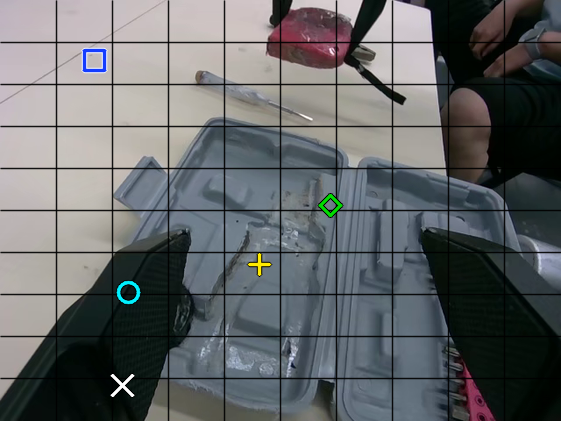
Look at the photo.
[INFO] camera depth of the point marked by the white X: 0.062 m
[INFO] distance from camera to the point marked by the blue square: 0.356 m
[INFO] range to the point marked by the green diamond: 0.246 m
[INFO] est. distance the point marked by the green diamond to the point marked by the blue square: 0.297 m
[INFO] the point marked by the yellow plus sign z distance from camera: 0.214 m
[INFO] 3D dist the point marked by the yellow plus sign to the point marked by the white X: 0.153 m
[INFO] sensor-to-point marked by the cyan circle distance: 0.064 m
